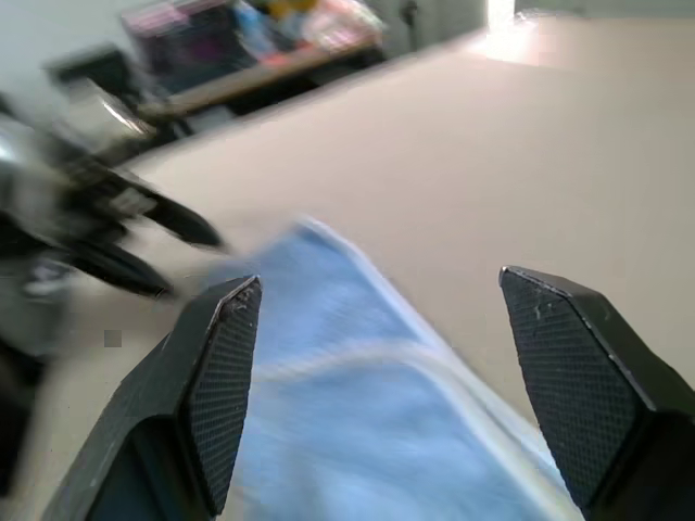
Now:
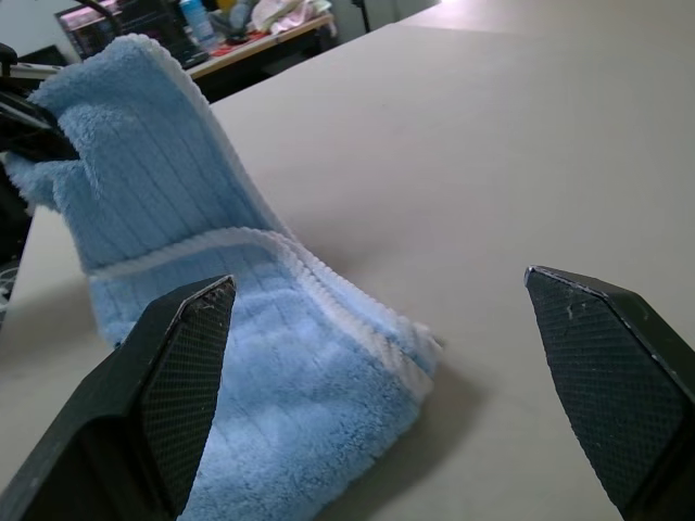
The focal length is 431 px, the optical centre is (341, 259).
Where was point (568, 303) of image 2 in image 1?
on the gripper
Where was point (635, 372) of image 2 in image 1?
on the gripper
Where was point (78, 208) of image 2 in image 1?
moved
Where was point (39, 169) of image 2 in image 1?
moved
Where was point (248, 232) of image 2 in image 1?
moved
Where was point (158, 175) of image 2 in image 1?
moved
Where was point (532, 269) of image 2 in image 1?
on the gripper
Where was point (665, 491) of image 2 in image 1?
on the gripper
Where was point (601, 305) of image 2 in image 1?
on the gripper
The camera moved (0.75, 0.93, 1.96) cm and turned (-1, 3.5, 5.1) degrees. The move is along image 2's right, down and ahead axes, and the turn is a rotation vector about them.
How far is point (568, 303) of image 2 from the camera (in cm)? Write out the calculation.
Match in image 1: it moves with the camera, so can't triangulate
Depth ≈ 8.2 cm
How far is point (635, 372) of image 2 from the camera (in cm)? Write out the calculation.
Match in image 1: it moves with the camera, so can't triangulate
Depth ≈ 6.5 cm
